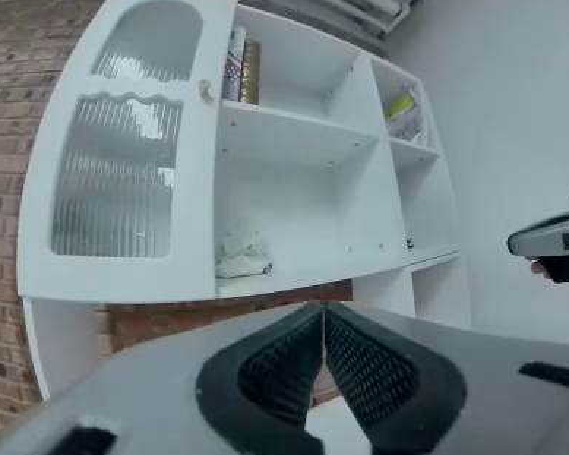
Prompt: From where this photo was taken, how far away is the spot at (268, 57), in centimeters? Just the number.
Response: 55.4

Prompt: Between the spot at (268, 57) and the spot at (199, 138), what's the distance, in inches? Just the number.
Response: 17.6

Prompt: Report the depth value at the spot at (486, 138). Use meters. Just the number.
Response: 0.665

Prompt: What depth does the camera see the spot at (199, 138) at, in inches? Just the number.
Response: 12.5

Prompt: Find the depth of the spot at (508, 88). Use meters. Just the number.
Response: 0.521

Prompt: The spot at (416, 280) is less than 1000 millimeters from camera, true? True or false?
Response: True.

